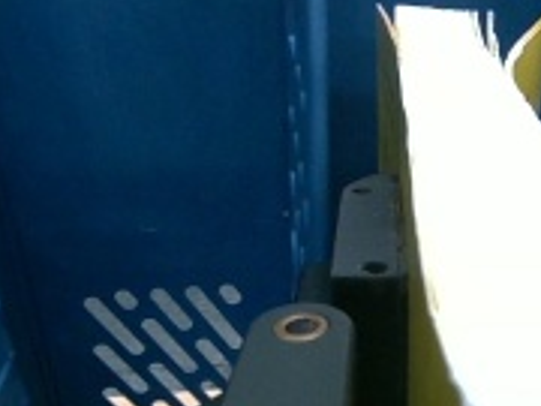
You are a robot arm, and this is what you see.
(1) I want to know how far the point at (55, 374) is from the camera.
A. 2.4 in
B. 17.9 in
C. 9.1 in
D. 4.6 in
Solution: C
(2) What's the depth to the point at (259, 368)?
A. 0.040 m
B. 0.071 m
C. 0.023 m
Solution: B
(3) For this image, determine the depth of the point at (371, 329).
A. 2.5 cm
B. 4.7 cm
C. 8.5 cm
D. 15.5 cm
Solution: C
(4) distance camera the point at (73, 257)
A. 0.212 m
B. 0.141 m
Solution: A
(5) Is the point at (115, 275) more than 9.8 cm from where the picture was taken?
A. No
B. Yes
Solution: B
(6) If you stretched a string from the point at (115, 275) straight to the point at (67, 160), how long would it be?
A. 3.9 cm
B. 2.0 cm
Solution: A
